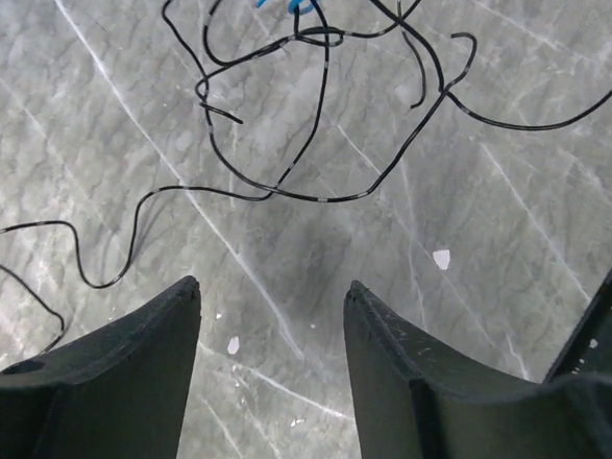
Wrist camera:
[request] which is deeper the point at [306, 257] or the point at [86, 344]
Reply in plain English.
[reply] Ranking the point at [306, 257] and the point at [86, 344] by depth, the farther comes out as the point at [306, 257].
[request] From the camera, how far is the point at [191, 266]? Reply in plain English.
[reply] Seen from the camera, the point at [191, 266] lies at a depth of 20.8 cm.
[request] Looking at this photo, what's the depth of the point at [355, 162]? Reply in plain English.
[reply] Seen from the camera, the point at [355, 162] lies at a depth of 21.4 cm.
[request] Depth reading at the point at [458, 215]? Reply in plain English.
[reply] Along the camera's viewing axis, the point at [458, 215] is 21.7 cm out.
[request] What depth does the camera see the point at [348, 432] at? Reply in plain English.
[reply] From the lens, the point at [348, 432] is about 21.1 cm away.
